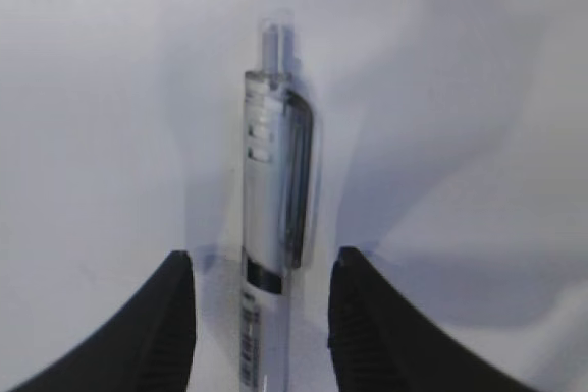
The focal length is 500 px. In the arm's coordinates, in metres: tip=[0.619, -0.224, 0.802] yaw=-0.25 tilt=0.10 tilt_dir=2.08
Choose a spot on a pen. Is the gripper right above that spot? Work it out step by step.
Pen: pixel (272, 229)
Spot straight below the gripper: (259, 263)
Error right in the image ≈ 0.004 m
Error up in the image ≈ 0.010 m
Image right, in the arm's axes = (cos(yaw), sin(yaw)) = (cos(-0.25), sin(-0.25)) = (0.969, -0.247)
Image up, in the arm's axes = (-sin(yaw), cos(yaw)) = (0.247, 0.969)
Move = error right * image right + error up * image up = 0.004 * (0.969, -0.247) + 0.010 * (0.247, 0.969) = (0.006, 0.009) m
New position = tip + move = (0.619, -0.224) + (0.006, 0.009) = (0.625, -0.215) m
Distance to move = sqrt(0.006^2 + 0.009^2) = 0.011 m
Lined up (within 0.02 m)? 0.011 < 0.02, so yes
